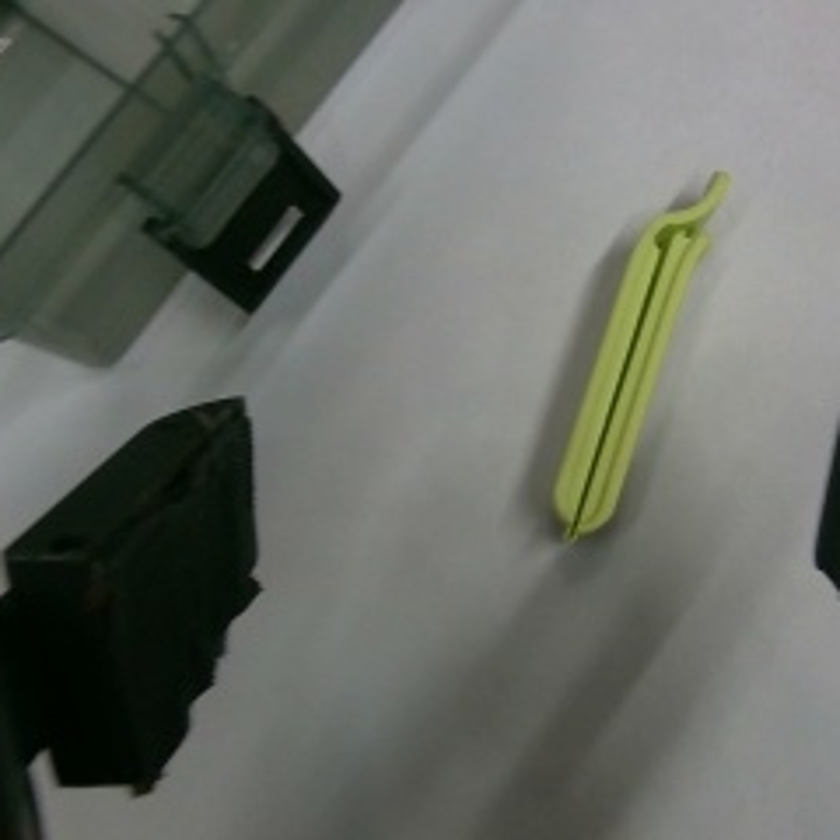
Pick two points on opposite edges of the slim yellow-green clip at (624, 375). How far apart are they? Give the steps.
Real size ~ 5.9 cm
Edges: (567, 536), (686, 203)
Apparent size = sqrt((686 - 567)**2 + (536 - 203)**2) = 354 px
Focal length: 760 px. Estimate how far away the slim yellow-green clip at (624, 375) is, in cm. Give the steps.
Distance from the camera = focal length * real size / apparent size = 760 * 5.9 / 354 = 12.7 cm
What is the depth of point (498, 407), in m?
0.135
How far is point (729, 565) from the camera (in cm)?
13.1
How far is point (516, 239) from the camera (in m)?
0.139
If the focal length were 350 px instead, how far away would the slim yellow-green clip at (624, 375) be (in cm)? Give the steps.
Distance from the camera = focal length * real size / apparent size = 350 * 5.9 / 354 = 5.8 cm
